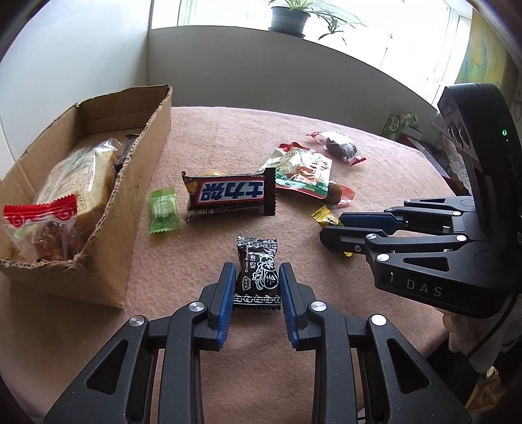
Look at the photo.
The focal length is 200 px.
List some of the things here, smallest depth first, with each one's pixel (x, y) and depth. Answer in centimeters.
1. snickers chocolate bar: [208, 194]; 14.1 cm
2. green candy packet: [164, 217]; 14.2 cm
3. green white snack packet: [299, 168]; 19.8 cm
4. red clear snack packet: [339, 145]; 24.5 cm

